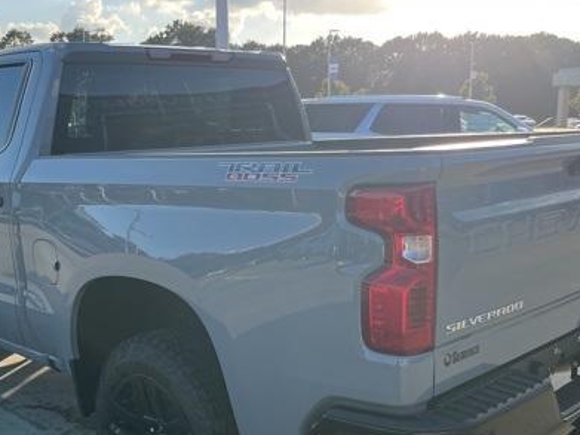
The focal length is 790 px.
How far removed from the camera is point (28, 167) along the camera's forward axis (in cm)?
348

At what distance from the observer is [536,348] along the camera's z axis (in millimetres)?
2733

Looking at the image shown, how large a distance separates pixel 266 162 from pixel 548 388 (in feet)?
3.72

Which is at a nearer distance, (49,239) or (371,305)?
(371,305)

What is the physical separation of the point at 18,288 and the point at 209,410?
4.54 feet

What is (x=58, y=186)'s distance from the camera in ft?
10.7

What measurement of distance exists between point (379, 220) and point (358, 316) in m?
0.28

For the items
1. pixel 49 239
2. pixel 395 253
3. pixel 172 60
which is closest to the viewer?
pixel 395 253

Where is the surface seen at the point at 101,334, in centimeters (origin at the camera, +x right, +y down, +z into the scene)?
(-82, 51, 337)

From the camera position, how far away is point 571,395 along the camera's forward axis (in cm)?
285

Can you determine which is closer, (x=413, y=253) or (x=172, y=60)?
(x=413, y=253)

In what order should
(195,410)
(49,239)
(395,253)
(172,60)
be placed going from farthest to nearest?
1. (172,60)
2. (49,239)
3. (195,410)
4. (395,253)

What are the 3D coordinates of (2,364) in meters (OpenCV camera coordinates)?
(-2.00, 1.02, 5.34)

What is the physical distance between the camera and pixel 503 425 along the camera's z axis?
230cm

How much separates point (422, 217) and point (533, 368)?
2.73 ft

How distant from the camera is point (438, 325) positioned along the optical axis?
7.45 ft

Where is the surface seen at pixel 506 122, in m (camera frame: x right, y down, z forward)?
(2.82, -1.23, 10.54)

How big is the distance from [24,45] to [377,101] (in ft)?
23.5

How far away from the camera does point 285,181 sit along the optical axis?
2.40 meters

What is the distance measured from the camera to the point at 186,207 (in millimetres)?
2703

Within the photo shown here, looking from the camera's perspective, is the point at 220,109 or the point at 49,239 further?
the point at 220,109

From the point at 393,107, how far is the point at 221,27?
10.4 ft

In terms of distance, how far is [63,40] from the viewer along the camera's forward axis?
12.7ft
